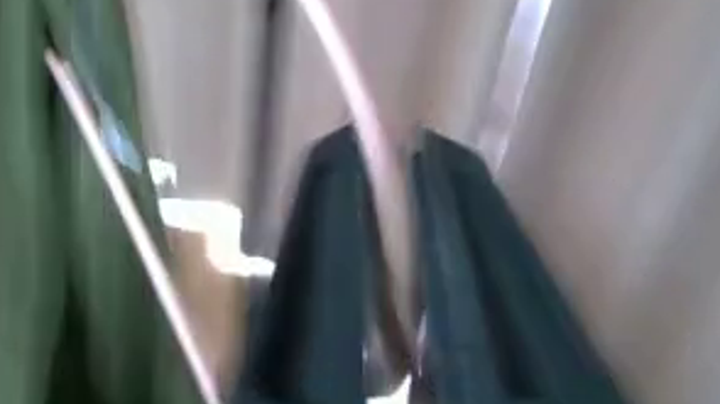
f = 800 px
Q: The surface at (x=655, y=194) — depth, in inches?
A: 31 in
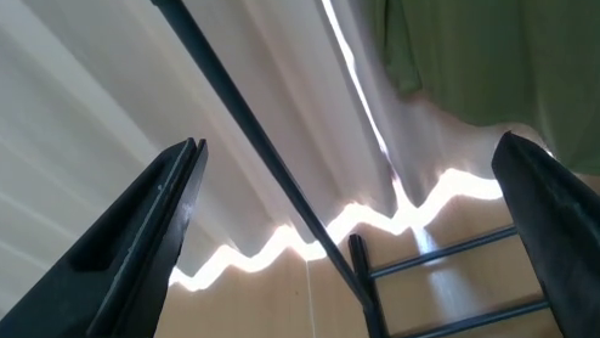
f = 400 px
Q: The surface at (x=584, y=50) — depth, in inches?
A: 14 in
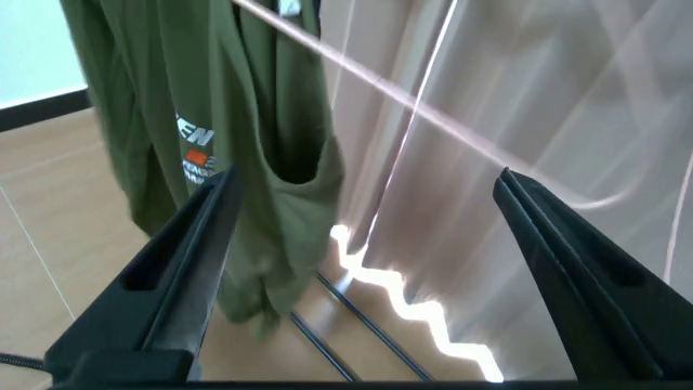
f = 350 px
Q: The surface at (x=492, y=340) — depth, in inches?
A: 41 in
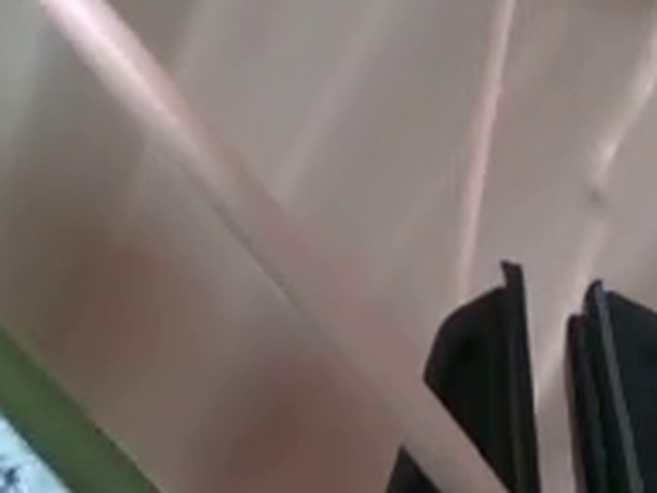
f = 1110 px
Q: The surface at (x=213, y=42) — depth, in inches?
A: 30 in
